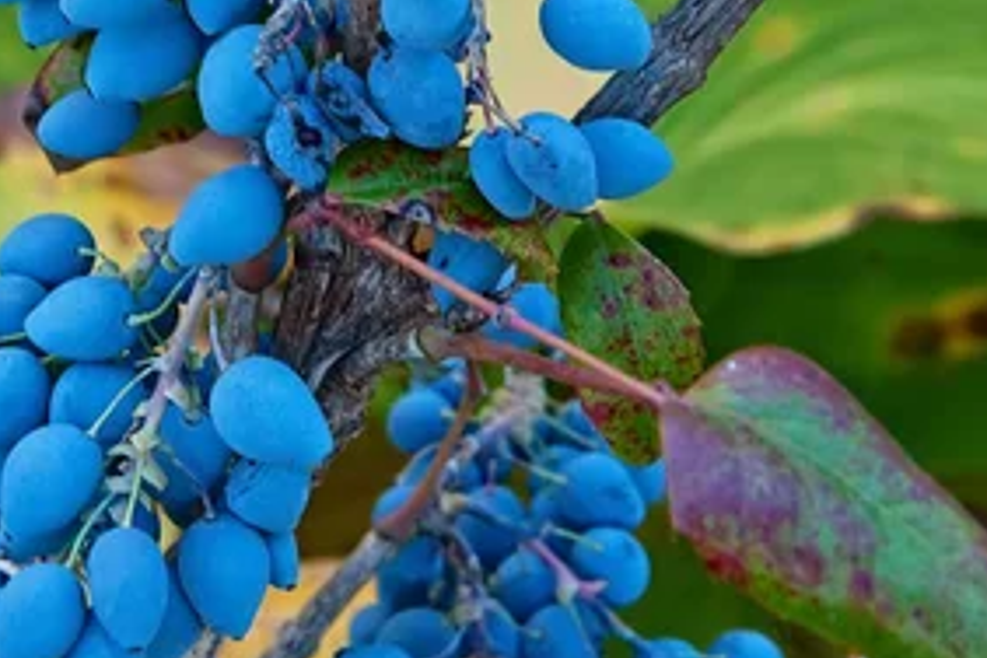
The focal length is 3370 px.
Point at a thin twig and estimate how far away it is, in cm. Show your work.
Pixel: (495, 313)
Edges: (313, 208), (659, 407)
Apparent span = √((659 − 313)² + (407 − 208)²) = 399 px
True span ≈ 3.5 cm
Depth = focal length × true span ÷ apparent span = 3370 × 3.5 ÷ 399 = 29.6 cm
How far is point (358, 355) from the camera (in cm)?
32.1
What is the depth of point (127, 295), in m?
0.31
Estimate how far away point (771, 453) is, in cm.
28.4
